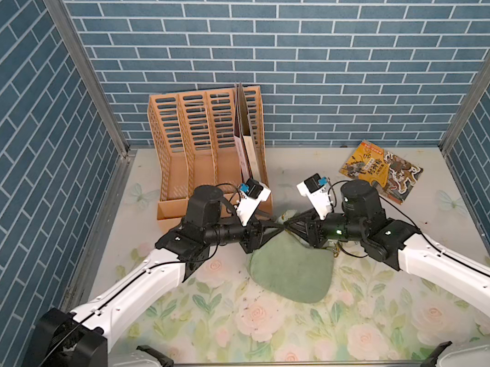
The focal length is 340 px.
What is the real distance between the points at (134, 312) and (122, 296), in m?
0.031
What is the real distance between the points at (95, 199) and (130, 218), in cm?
15.2
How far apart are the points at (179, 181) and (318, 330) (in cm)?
63.0
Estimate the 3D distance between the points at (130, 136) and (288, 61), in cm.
64.2
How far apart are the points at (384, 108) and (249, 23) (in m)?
0.525
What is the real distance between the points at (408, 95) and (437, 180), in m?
0.310
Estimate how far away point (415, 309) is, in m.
0.868
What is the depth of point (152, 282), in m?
0.522
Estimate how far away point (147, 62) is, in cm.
100.7
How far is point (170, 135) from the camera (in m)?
1.124
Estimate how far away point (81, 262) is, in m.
0.999
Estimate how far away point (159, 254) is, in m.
0.575
